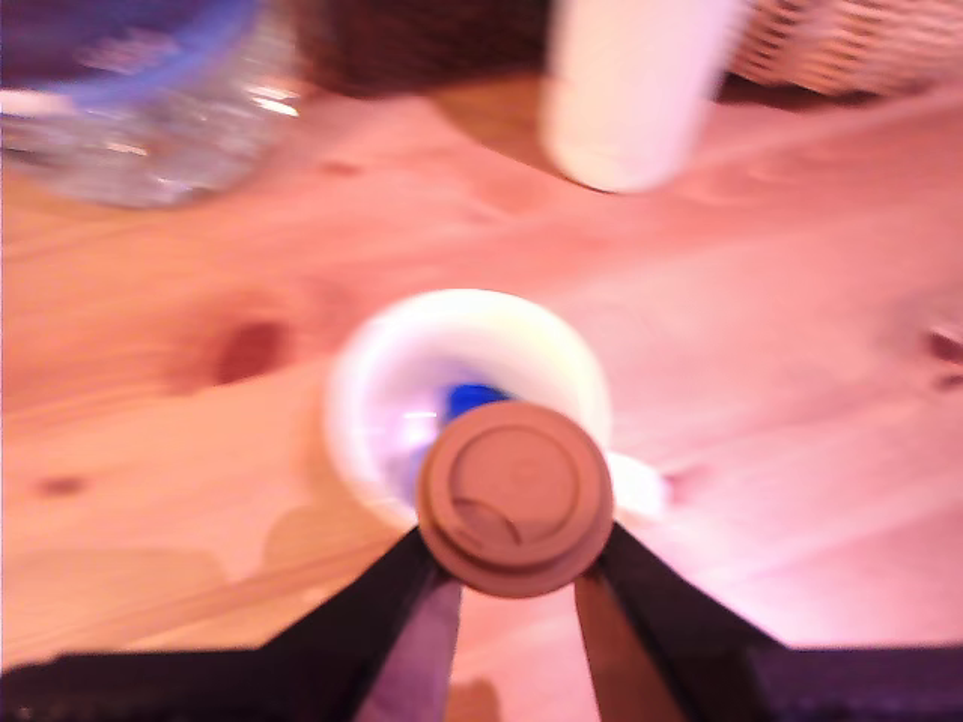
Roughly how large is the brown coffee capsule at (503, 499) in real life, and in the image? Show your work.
Real span ≈ 2.7 cm
Edges: (417, 499), (613, 499)
Span in the image = 613 − 417 = 196 px
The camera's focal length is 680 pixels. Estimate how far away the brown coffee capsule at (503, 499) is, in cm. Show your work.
Distance from the camera = focal length × real span / span in the image = 680 × 2.7 / 196 = 9.4 cm
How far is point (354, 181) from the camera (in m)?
0.348
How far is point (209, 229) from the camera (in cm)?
33.7
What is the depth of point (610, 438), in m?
0.298
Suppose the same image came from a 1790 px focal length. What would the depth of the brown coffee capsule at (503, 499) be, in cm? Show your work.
Distance from the camera = focal length × real span / span in the image = 1790 × 2.7 / 196 = 24.7 cm
